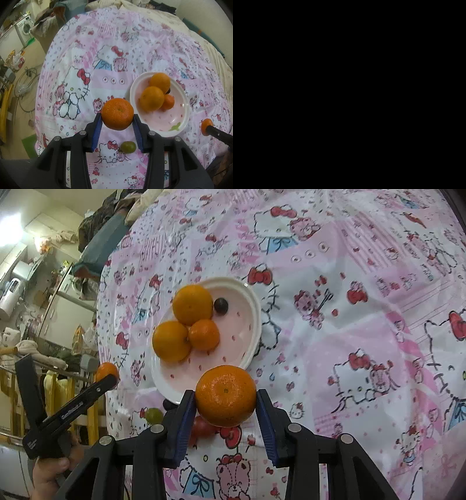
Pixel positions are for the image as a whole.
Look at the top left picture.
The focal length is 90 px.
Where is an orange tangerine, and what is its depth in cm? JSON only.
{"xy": [117, 114], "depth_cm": 10.4}
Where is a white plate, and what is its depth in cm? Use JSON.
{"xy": [180, 122], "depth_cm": 19.6}
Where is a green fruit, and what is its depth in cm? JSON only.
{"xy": [128, 147], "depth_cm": 15.9}
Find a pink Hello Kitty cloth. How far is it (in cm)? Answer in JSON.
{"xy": [102, 61], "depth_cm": 26.0}
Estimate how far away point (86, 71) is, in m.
0.230
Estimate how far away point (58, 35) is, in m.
0.241
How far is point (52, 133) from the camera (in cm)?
14.7
